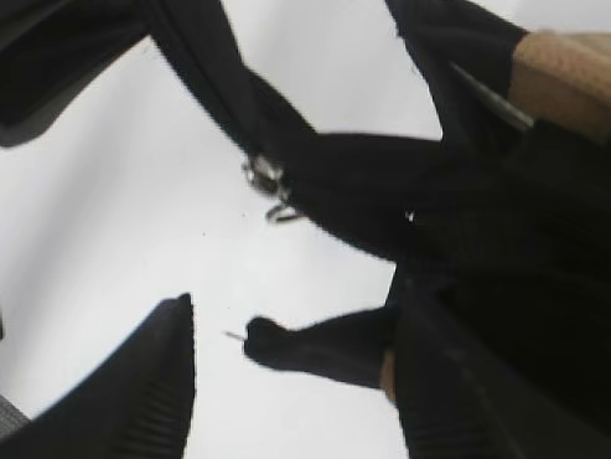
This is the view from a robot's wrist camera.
Question: Distance of pixel x=39, y=298 from the lens? Tell me briefly.
Answer: Maybe 428mm.

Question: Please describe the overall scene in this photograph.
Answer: Black, strap-like material with a small shiny metallic piece extends across a plain, pale surface. Tan or brown areas are visible among the dark material at the right. Dark, blurred shapes intrude at the left and along the bottom of the view.

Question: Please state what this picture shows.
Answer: The picture shows a close view of a black item with strap-like parts, a small metallic piece and some tan areas against a pale surface.

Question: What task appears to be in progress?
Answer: A gripper appears to be approaching or handling a black, strap-like item, although the exact task is unclear.

Question: Work out how far pixel x=316, y=80 is from the camera's viewpoint. Tell me briefly.
Answer: 349mm, roughly.

